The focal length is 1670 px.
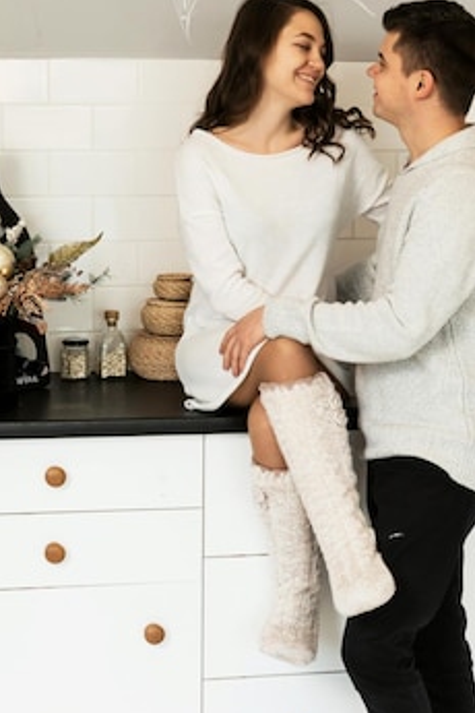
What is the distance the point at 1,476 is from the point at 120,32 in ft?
3.31

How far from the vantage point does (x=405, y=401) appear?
9.55 ft

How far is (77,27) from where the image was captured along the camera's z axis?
3471mm

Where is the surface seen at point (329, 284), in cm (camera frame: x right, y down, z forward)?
(19, -15, 337)

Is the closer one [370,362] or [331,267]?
[370,362]

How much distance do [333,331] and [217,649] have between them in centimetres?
70

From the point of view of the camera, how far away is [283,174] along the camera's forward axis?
3213mm

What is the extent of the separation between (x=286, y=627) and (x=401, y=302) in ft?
2.23

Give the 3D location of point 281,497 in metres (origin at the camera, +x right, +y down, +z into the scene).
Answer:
(0.08, 0.25, 3.03)

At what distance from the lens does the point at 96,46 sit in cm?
351

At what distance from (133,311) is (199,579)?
720mm

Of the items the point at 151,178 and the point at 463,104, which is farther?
the point at 151,178

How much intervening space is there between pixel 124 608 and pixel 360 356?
2.29ft

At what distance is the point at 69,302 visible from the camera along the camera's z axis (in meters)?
3.60

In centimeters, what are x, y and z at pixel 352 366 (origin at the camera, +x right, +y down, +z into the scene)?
(22, 2, 326)

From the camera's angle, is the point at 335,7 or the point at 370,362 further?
the point at 335,7

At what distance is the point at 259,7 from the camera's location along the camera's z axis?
3218 millimetres

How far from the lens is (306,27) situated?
126 inches

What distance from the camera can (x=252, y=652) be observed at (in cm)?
319

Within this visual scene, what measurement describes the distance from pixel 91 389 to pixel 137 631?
1.73 ft

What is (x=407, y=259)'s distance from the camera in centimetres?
281
